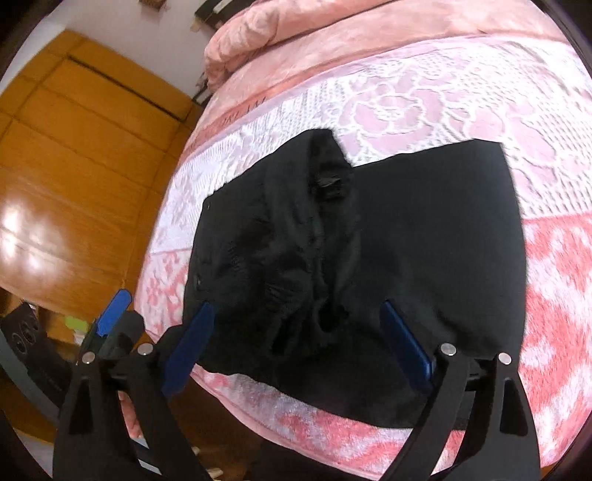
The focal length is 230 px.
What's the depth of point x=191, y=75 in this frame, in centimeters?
Roughly 169.4 centimeters
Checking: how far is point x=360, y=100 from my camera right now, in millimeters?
Roughly 318 millimeters
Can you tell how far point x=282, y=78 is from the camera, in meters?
Roughly 0.536 meters
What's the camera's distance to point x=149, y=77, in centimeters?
Roughly 150.1 centimeters
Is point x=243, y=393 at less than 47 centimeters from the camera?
Yes
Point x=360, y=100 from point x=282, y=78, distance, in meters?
Roughly 0.354 meters
